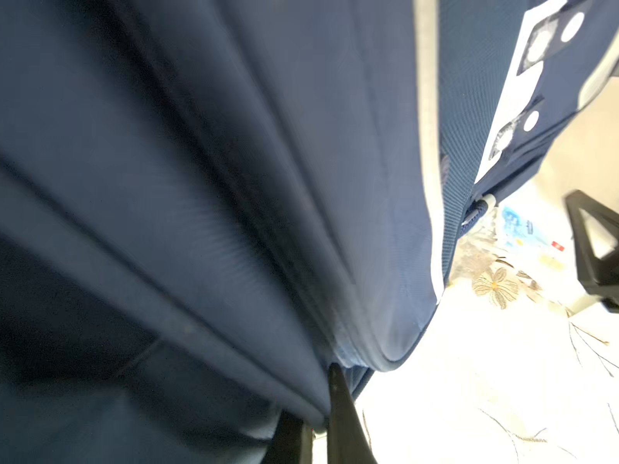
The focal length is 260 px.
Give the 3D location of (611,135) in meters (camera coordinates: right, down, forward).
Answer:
(0.376, -0.113, 0.311)

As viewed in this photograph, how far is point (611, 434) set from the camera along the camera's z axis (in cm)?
51.4

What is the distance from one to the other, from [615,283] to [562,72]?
0.17 meters

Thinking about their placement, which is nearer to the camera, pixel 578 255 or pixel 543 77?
pixel 543 77

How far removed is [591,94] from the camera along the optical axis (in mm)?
245

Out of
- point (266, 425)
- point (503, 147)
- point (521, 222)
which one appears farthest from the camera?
point (521, 222)

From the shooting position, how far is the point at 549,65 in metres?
0.16

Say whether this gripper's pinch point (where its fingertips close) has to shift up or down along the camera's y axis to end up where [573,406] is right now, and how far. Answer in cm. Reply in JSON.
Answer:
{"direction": "down", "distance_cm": 30.8}

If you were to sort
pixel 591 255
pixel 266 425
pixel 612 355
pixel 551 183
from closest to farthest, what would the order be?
1. pixel 266 425
2. pixel 591 255
3. pixel 551 183
4. pixel 612 355

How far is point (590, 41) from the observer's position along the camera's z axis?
168 mm

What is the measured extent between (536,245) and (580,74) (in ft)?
0.82

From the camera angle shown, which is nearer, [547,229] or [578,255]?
[578,255]

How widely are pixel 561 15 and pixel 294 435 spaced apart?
0.22 meters

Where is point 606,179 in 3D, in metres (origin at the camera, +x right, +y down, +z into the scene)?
(0.350, -0.058, 0.294)

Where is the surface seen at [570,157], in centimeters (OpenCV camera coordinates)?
(34.0, -9.1, 32.7)

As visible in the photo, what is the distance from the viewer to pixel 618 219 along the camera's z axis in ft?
0.73

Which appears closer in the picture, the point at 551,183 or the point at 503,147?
the point at 503,147

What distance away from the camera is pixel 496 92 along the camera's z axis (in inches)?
4.91

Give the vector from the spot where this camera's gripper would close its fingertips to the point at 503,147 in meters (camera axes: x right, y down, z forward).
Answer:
(0.152, -0.112, 0.106)

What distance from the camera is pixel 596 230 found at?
23.3 centimetres

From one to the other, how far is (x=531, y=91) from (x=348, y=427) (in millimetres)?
212

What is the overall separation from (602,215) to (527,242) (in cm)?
17.5

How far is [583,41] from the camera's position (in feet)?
0.53

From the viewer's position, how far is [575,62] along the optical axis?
17.6 centimetres

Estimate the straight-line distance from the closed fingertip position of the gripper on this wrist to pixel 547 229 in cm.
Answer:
40.2

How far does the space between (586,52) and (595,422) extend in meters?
0.73
